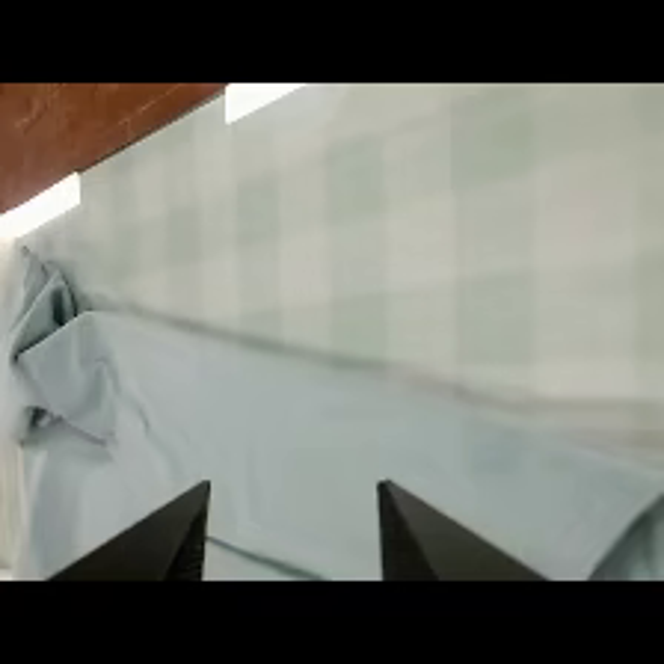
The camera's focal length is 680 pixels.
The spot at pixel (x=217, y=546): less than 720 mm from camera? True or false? true
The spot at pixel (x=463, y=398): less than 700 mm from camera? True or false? true
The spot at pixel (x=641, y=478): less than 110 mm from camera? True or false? false
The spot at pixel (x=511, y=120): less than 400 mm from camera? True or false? true
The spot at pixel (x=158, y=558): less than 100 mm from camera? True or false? false
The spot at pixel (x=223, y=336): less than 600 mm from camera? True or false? true
